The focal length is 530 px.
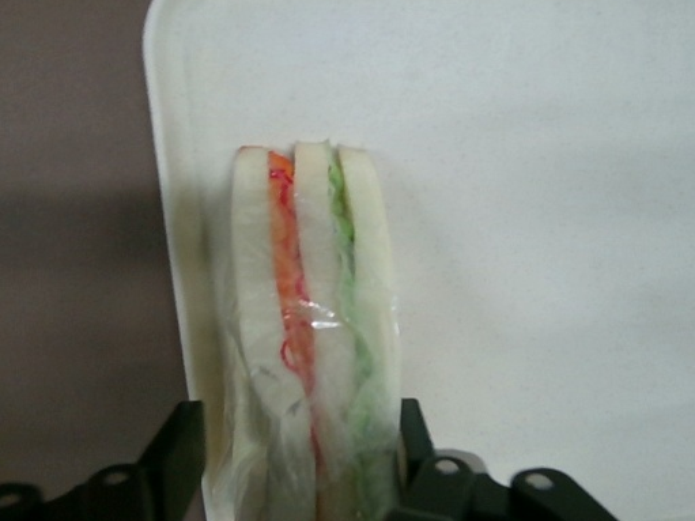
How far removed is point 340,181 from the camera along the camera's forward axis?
184 mm

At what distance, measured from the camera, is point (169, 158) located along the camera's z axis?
195 millimetres

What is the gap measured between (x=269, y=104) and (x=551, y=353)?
0.15 m

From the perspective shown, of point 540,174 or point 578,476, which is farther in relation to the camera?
point 578,476

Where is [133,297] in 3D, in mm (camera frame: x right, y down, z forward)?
(-82, 14, 207)

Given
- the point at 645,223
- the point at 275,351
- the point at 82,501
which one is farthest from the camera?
the point at 645,223

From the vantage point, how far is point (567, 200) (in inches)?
8.25

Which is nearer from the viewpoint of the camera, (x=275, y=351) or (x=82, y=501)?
(x=82, y=501)

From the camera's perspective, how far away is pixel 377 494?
0.13 meters

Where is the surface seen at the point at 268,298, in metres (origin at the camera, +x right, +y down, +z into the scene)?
(-0.022, 0.011, 0.153)

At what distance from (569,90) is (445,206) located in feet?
0.22

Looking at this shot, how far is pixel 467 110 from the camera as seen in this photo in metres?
0.20

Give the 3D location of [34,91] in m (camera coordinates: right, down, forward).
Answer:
(-0.112, -0.060, 0.191)

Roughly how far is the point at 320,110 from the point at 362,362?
0.10m

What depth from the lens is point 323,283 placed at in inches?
6.07

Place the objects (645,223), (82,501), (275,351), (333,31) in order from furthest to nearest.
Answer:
1. (645,223)
2. (333,31)
3. (275,351)
4. (82,501)

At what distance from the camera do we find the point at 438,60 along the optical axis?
19.7cm

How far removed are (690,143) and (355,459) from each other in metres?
0.18

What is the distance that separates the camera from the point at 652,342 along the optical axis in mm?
223

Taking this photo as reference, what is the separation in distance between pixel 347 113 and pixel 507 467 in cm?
16.5

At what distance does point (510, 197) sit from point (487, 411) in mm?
91

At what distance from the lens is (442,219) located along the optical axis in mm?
208

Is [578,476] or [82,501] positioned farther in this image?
[578,476]
